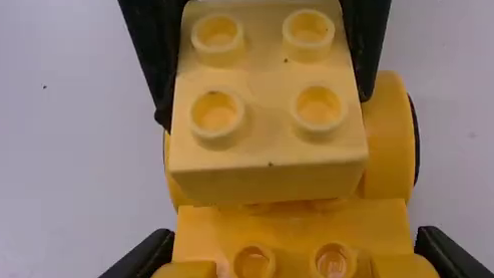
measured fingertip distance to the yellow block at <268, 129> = 43 mm
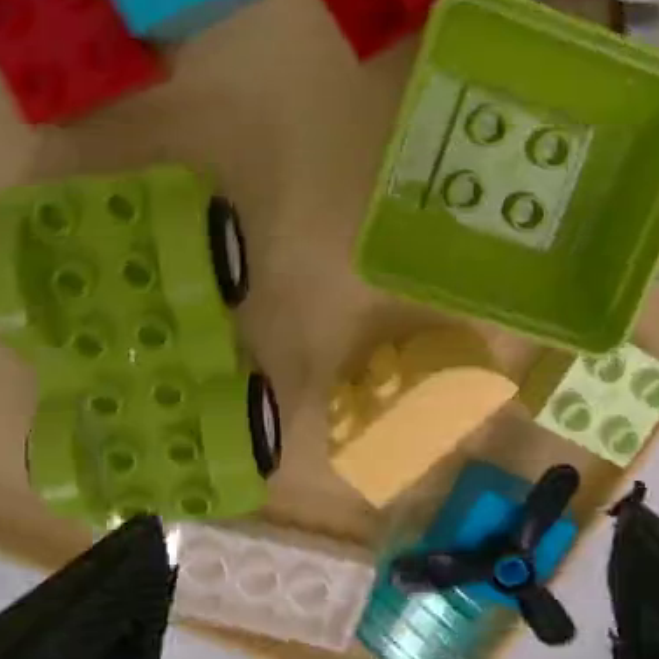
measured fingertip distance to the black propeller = 107 mm
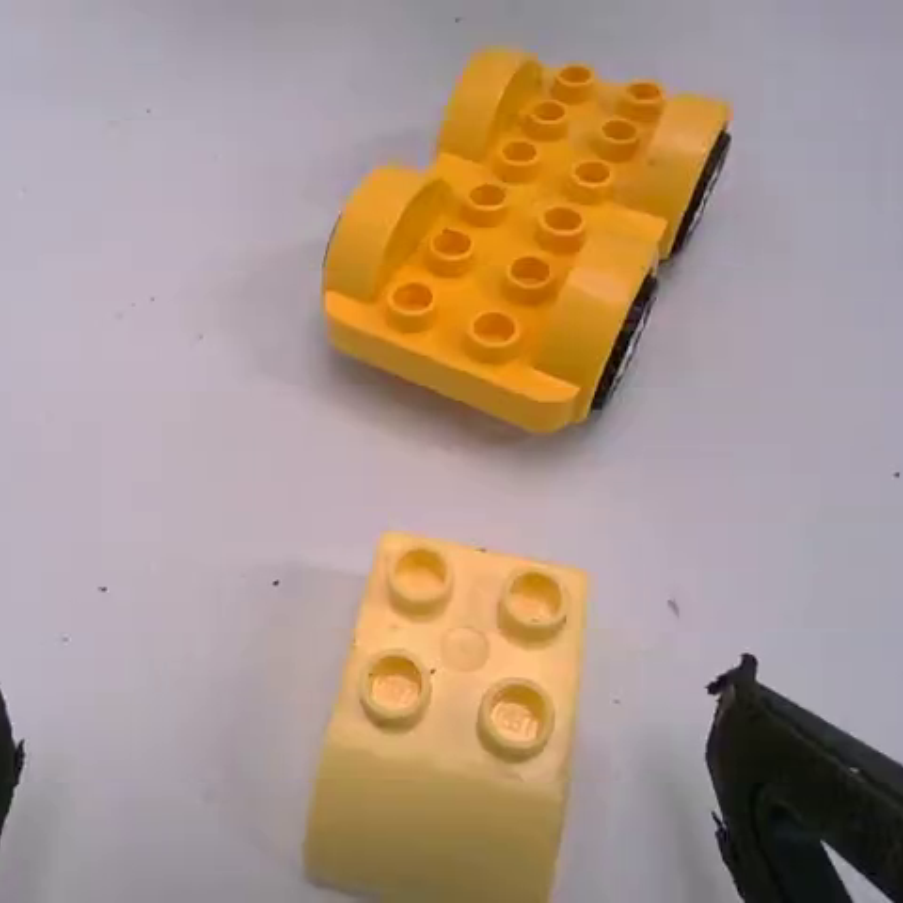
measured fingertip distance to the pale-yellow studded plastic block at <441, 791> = 13 mm
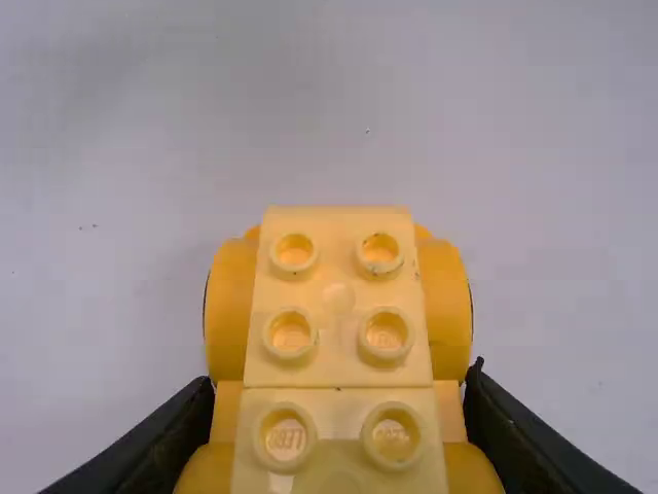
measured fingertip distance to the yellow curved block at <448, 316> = 33 mm
